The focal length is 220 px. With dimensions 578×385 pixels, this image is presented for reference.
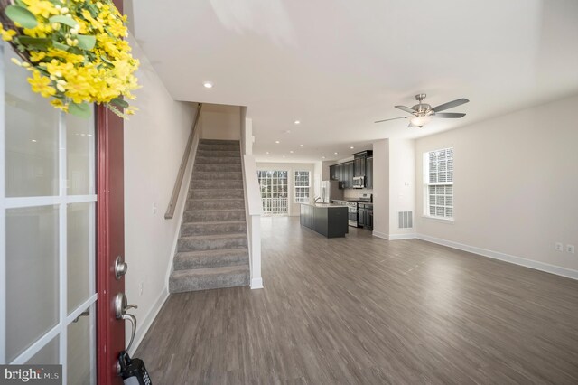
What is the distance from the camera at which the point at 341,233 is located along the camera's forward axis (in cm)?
632

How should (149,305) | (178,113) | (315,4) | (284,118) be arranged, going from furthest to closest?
(284,118), (178,113), (149,305), (315,4)

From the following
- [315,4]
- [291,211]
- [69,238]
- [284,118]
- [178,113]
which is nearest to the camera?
[69,238]

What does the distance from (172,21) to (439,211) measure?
6302 mm

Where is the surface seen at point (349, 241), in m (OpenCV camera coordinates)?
(1.56, 1.28, 5.75)

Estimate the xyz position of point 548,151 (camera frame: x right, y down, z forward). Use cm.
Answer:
(410, -65, 351)

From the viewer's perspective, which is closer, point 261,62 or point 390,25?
point 390,25

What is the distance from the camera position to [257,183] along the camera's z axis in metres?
3.24

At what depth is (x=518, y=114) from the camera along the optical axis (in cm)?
384

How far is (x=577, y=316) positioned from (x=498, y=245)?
2.17 m

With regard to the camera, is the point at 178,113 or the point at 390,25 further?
the point at 178,113

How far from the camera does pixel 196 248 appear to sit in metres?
3.27

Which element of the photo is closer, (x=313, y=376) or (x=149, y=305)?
(x=313, y=376)

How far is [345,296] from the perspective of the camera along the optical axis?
2762 mm

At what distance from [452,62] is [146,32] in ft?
9.43

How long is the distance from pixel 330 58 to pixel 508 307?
3331 mm

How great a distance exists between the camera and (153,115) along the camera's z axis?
7.75 feet

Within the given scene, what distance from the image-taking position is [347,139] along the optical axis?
19.7 feet

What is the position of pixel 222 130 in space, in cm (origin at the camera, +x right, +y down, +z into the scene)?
(-198, -185, 663)

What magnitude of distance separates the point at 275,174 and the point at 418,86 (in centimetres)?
875

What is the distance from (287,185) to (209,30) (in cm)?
949

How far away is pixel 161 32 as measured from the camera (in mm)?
1809

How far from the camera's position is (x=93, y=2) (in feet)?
2.11
